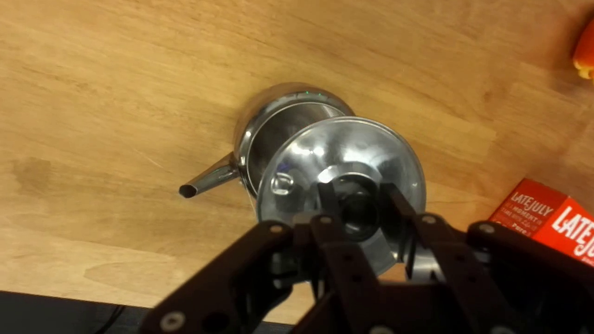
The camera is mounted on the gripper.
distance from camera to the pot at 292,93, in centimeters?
Looking through the camera, the pot at 292,93 is about 26.7 centimeters away.

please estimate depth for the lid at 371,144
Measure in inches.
The distance between the lens and the lid at 371,144 is 7.0 inches.

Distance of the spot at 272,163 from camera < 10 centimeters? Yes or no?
no

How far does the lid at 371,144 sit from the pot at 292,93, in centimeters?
The straight-line distance between the pot at 292,93 and the lid at 371,144 is 10.9 centimeters.

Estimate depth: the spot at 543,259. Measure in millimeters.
The spot at 543,259 sits 103 millimeters from the camera.

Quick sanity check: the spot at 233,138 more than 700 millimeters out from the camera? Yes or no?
no

